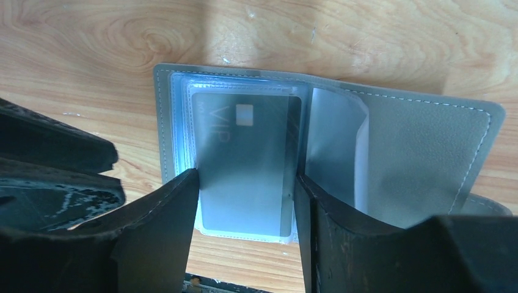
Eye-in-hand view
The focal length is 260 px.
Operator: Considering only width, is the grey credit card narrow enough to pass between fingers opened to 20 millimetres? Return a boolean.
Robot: False
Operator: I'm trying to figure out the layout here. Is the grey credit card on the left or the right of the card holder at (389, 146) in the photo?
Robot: Left.
